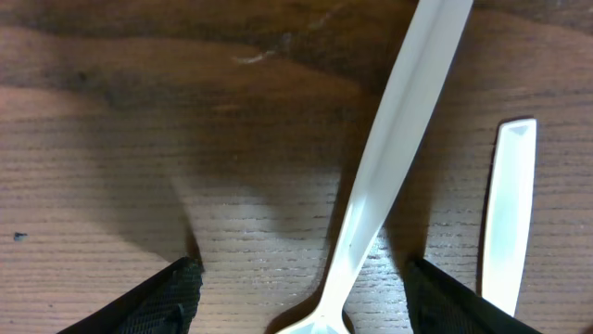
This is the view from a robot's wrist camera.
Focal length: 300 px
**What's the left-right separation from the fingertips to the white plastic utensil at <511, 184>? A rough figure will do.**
0.06 meters right.

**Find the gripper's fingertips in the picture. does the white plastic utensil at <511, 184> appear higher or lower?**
Higher.

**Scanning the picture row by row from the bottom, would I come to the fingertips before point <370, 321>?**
No.

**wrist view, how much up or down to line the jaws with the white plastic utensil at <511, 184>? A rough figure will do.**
0.03 meters up.

